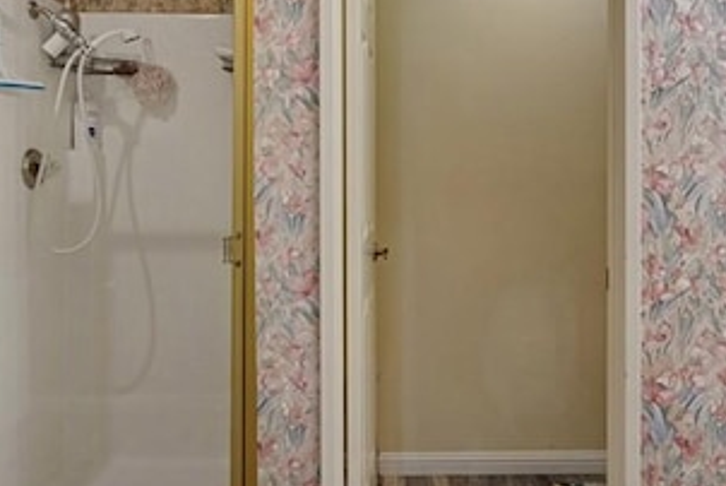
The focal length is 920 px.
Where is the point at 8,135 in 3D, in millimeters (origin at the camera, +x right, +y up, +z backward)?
(-1048, 320, -2729)

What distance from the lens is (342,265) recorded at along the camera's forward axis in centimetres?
236

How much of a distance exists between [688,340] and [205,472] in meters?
1.42

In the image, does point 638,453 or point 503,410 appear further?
point 503,410

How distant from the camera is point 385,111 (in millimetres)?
3562

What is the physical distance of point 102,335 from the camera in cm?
298

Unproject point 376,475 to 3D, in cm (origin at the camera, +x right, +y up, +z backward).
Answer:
(5, -85, -352)

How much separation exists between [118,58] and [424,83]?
4.09 feet

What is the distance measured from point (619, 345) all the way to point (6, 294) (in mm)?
1776

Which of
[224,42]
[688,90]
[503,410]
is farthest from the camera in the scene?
[503,410]

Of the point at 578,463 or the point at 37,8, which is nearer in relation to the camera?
the point at 37,8

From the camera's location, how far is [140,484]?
286 centimetres

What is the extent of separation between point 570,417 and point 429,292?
2.44ft

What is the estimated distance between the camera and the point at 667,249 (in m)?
2.30

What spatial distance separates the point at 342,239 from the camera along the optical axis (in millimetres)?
2351

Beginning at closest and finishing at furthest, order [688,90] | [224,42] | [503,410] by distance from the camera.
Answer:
[688,90] < [224,42] < [503,410]

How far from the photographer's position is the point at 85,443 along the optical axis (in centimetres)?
294

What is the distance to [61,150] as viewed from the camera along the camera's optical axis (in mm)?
2832

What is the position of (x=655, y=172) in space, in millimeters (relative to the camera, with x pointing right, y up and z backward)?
(729, 178, -2275)

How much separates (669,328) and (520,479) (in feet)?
4.94

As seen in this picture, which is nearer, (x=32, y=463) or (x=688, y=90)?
(x=688, y=90)

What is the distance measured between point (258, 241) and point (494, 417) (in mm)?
1723

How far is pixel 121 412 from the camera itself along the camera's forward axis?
300 centimetres
